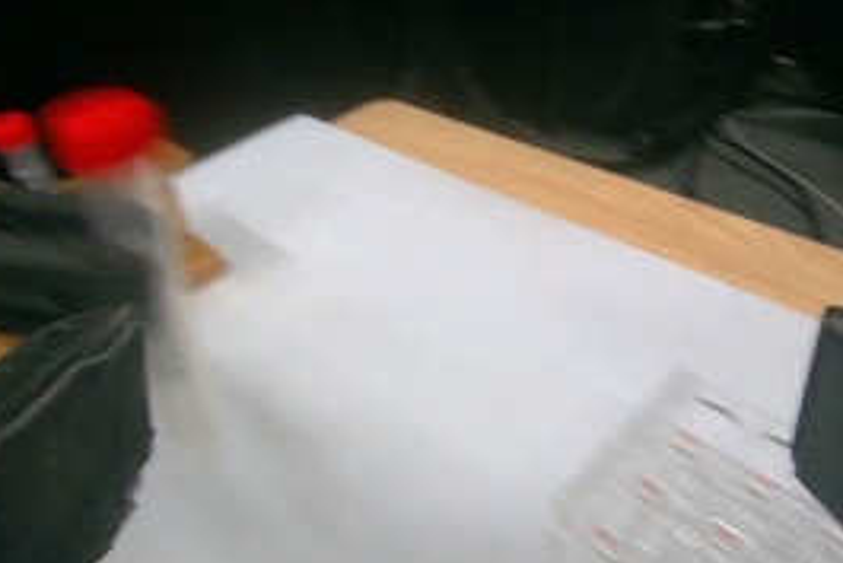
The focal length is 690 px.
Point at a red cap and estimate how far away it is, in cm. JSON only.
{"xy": [103, 122], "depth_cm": 14.2}
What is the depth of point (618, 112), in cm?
153.6
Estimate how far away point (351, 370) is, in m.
0.367
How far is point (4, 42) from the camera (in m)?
0.940
